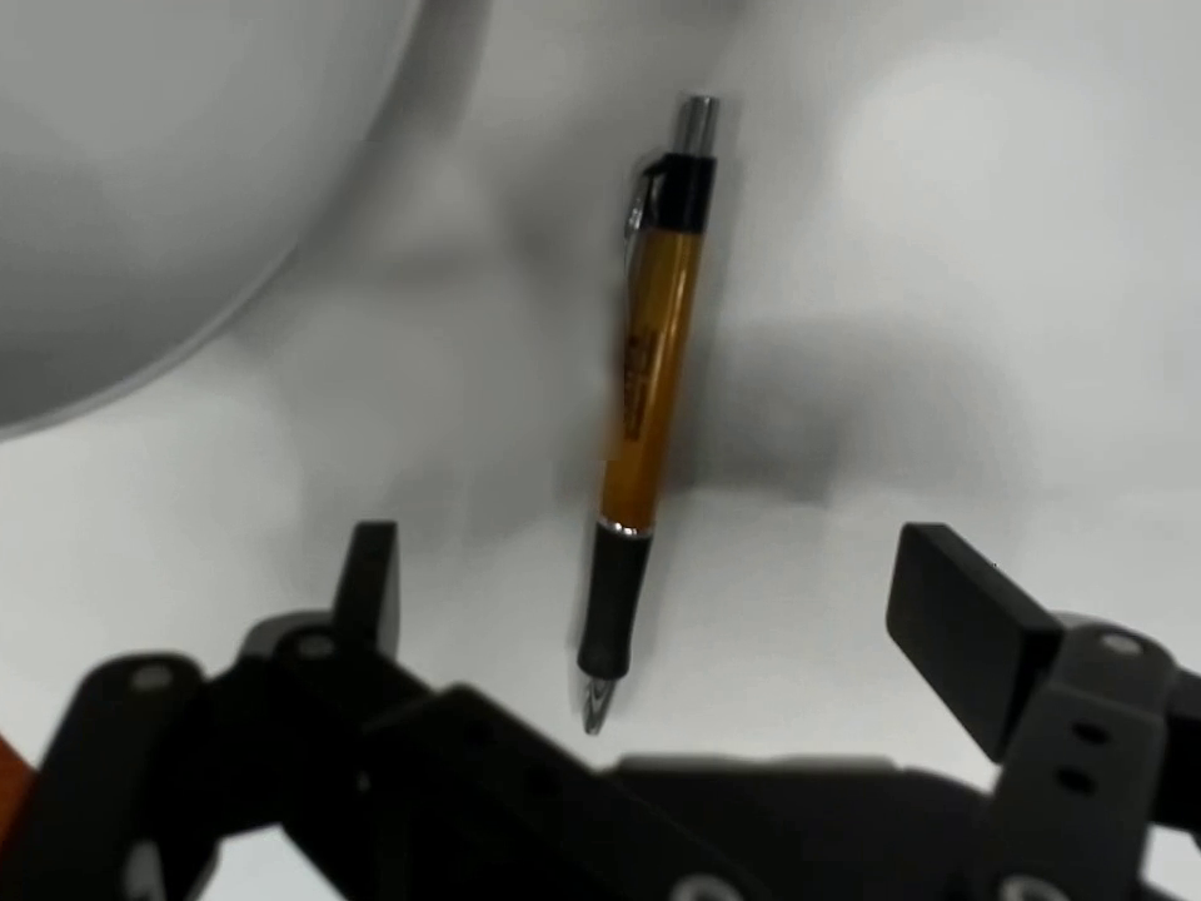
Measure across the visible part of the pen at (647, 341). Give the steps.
True size ≈ 14.0 cm
Edges: (583, 714), (689, 98)
Size in pixels = √((689 - 583)² + (714 - 98)²) = 625 px
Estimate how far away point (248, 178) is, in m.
0.157
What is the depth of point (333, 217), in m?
0.187
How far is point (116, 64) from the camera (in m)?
0.170
